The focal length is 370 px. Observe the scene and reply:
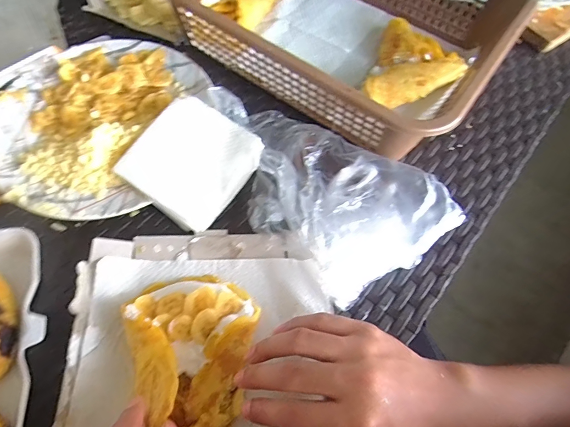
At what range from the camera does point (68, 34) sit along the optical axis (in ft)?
1.502

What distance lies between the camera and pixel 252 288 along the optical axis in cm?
32.7

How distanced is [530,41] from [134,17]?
490mm

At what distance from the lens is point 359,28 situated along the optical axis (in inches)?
18.08

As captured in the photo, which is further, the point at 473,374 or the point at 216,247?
the point at 216,247

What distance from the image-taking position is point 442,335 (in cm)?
102.3

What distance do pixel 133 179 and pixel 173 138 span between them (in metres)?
0.055

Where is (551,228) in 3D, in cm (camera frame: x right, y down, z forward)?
(82.7, 4.7, 114.5)

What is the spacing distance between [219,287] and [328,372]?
0.125 meters

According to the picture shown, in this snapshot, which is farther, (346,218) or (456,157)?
(456,157)

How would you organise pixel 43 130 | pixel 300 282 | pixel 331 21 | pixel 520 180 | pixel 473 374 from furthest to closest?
pixel 520 180 > pixel 331 21 > pixel 43 130 > pixel 300 282 > pixel 473 374

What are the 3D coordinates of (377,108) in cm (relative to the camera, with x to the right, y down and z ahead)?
(7.7, -8.7, 30.6)

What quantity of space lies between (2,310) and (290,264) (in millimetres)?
230

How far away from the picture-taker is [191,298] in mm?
301

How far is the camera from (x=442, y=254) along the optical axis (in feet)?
1.136

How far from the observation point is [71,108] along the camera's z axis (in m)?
0.379

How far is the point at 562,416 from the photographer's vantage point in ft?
0.944

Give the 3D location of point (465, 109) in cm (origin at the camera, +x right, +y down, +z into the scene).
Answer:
(15.1, -8.7, 30.9)

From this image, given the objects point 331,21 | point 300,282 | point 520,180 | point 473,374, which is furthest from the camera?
point 520,180

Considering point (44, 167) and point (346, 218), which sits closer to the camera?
point (346, 218)

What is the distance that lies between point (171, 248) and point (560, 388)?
34.1 cm

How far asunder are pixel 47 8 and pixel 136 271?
0.366 meters

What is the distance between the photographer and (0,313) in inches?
11.24
